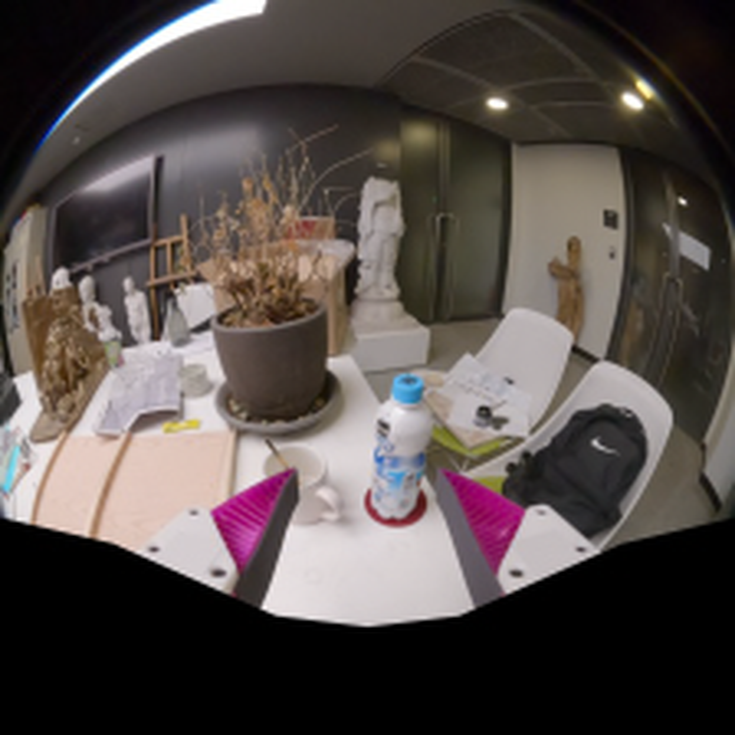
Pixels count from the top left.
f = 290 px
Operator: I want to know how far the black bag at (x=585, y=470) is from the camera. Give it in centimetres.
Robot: Looks like 52.6 centimetres.
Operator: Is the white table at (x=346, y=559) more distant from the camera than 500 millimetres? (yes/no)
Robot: no
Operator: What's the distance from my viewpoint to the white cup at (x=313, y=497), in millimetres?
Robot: Roughly 322 millimetres from the viewpoint.
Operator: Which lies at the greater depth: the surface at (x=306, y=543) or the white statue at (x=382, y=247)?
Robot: The white statue at (x=382, y=247), I'd say.
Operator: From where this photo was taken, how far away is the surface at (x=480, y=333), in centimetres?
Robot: About 323.4 centimetres from the camera.
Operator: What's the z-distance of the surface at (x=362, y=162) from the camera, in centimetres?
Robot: I'd say 220.8 centimetres.
